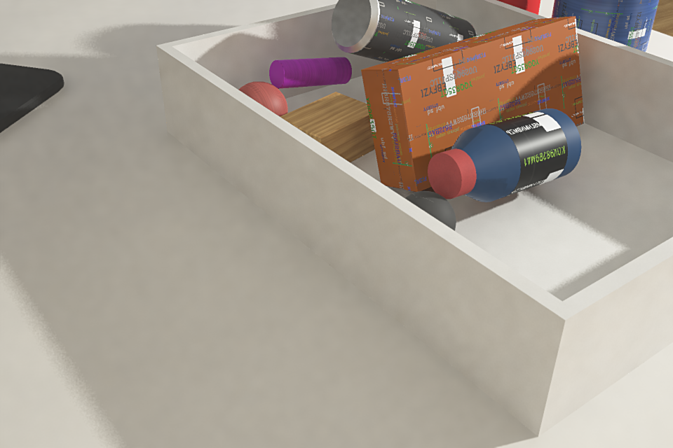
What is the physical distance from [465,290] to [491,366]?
0.134 feet

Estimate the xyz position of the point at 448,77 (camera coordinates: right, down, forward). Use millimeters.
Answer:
(77, -101, 523)

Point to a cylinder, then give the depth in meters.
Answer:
(310,72), 0.613 meters

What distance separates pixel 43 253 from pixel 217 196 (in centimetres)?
12.5

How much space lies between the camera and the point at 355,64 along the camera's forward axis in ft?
2.339

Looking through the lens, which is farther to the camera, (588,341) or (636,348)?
(636,348)

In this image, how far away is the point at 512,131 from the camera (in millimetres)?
488

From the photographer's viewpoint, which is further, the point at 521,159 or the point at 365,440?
the point at 521,159

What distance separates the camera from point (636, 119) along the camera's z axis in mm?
602

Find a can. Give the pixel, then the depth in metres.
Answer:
(394, 28), 0.594 metres

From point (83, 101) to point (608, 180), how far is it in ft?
1.480

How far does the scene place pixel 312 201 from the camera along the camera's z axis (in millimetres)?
472

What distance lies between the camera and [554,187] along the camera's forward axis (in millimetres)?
556

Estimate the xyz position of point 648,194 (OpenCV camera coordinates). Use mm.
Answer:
(227, -22, 549)

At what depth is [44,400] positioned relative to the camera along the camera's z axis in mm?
385

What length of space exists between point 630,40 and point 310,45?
279mm

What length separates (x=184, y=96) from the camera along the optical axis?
579 mm

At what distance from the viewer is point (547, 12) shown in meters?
0.890
